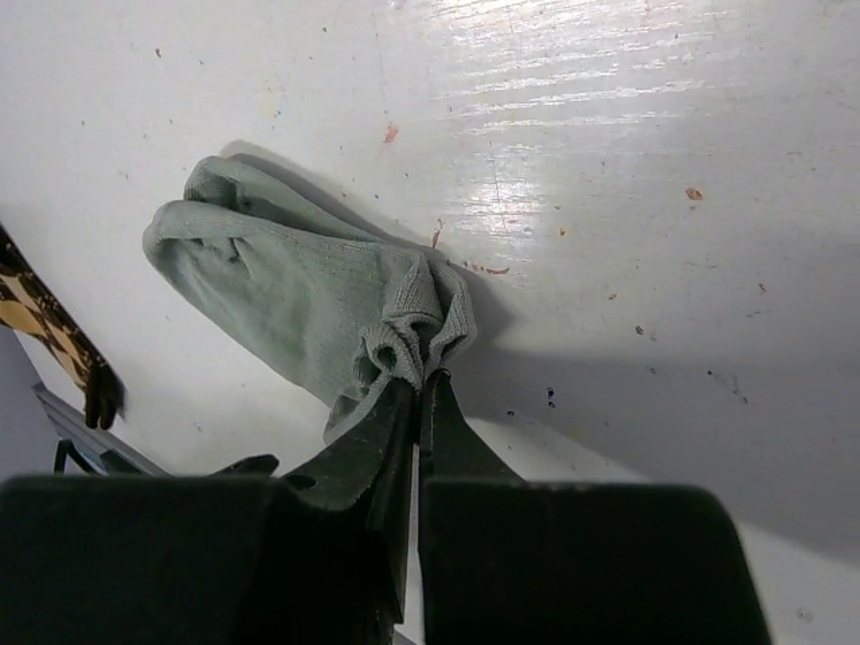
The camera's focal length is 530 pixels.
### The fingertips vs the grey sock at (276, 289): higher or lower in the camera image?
Lower.

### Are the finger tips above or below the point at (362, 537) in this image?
Above.

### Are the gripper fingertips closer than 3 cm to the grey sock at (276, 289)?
Nope.

